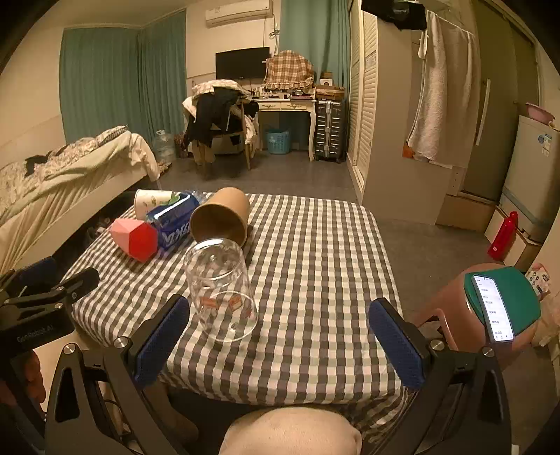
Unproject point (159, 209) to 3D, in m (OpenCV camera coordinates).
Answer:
(-0.205, -0.044, 0.323)

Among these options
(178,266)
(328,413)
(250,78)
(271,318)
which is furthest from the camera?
(250,78)

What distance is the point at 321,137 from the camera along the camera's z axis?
217.4cm

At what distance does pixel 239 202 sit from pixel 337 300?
204 millimetres

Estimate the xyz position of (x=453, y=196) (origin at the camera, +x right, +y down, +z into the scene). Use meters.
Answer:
(1.231, -0.272, 1.150)

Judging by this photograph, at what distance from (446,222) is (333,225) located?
57.45 inches

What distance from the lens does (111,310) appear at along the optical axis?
22.0 centimetres

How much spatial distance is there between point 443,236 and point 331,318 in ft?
4.778

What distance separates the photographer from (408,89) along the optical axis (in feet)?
2.749

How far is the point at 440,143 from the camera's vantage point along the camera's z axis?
3.036 ft

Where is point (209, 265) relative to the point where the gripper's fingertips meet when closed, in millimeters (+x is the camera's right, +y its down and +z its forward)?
(-63, -10, 51)

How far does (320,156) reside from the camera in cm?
237.5

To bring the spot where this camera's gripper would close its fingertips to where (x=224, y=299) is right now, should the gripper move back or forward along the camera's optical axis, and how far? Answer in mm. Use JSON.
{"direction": "forward", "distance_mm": 45}

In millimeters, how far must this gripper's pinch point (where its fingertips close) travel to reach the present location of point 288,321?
122

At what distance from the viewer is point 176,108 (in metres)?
2.662

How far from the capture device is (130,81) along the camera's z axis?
2.132m

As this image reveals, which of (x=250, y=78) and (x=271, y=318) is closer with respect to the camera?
(x=271, y=318)

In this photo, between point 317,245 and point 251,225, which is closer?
point 317,245

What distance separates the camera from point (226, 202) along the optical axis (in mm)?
306

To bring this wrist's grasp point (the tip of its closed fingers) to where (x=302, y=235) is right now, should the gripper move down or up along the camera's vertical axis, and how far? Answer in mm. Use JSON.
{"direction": "up", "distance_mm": 35}

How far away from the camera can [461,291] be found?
30.7cm

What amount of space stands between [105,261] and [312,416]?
405 millimetres

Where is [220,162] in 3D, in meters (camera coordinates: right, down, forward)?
(-0.696, -0.845, 2.351)

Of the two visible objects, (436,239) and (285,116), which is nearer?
(436,239)

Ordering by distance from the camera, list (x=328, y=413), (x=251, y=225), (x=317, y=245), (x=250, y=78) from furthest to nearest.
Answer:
(x=250, y=78), (x=251, y=225), (x=317, y=245), (x=328, y=413)

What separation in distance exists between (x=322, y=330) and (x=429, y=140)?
1260 mm

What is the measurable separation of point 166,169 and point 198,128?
3.194ft
